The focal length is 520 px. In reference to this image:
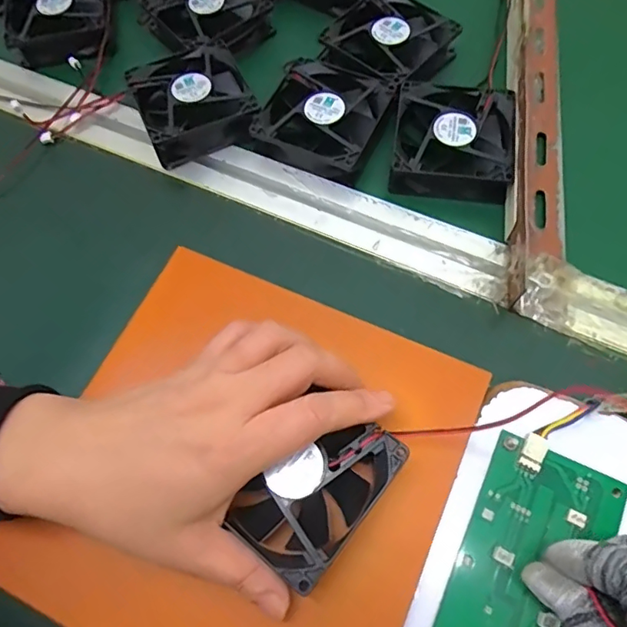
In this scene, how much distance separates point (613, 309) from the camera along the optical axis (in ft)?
1.03

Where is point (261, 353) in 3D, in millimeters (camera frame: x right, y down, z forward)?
(-24, 19, 241)

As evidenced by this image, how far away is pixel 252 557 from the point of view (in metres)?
0.23

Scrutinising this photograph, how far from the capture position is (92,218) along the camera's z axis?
50.8 centimetres

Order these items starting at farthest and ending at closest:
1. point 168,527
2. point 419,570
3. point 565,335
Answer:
1. point 565,335
2. point 419,570
3. point 168,527

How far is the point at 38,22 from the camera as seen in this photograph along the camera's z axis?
41.9 cm

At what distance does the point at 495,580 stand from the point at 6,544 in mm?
240

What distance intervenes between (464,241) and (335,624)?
9.25 inches

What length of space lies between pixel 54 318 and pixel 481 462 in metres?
0.51

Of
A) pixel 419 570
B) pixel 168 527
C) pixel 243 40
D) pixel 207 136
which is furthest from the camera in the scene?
pixel 243 40

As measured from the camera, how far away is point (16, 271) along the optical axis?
52.4 cm

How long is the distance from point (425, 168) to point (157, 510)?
0.26 m

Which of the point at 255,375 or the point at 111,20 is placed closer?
the point at 255,375

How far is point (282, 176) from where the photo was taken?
0.37m

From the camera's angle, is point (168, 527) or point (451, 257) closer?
point (168, 527)

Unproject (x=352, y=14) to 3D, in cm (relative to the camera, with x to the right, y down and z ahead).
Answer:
(3.0, -23.4, 40.4)

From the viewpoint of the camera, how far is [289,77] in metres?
0.38

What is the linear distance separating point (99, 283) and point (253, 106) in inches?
12.83

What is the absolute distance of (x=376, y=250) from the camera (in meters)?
0.34

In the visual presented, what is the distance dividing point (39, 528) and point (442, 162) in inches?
12.60

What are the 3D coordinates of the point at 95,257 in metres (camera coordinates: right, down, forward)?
(-0.235, -0.061, 0.557)

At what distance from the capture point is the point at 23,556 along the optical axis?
257mm
